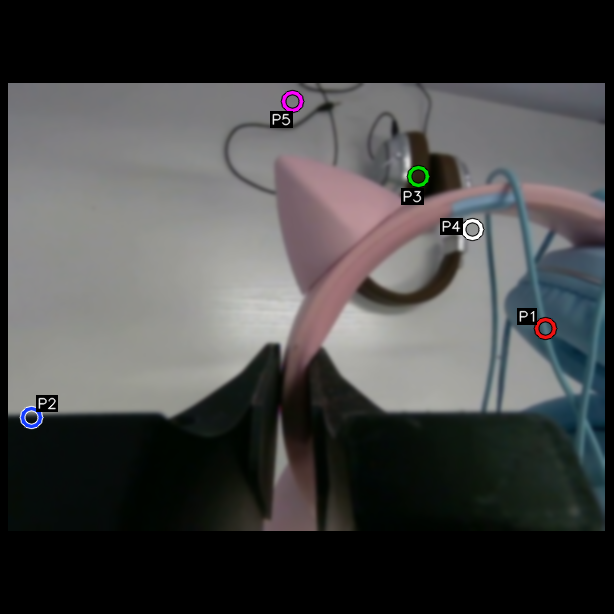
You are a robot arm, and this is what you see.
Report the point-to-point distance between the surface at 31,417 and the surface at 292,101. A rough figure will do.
49 cm
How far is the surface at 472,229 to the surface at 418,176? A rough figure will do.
14 cm
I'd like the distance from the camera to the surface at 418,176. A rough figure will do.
40 cm
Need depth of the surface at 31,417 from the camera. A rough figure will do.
3 cm
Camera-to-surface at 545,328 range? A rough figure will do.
14 cm
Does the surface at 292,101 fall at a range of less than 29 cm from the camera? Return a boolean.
False
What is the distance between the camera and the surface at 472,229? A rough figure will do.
49 cm
